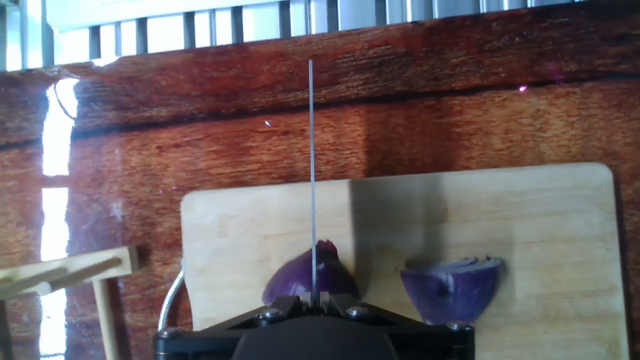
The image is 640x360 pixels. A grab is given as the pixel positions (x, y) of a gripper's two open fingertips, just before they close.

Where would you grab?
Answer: [[448, 249], [461, 331]]

